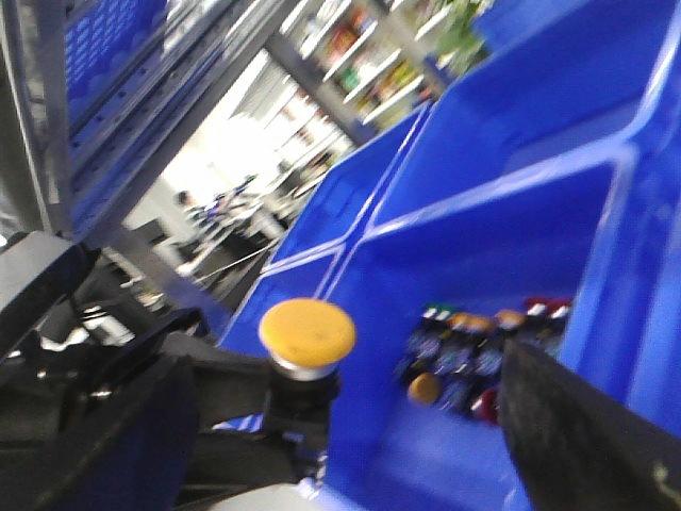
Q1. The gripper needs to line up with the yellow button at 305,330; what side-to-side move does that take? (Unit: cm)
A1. 1.6 centimeters left

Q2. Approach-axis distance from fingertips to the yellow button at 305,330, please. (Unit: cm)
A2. approximately 8.0 centimeters

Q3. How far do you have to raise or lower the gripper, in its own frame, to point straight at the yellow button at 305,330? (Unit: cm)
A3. 3.2 centimeters down

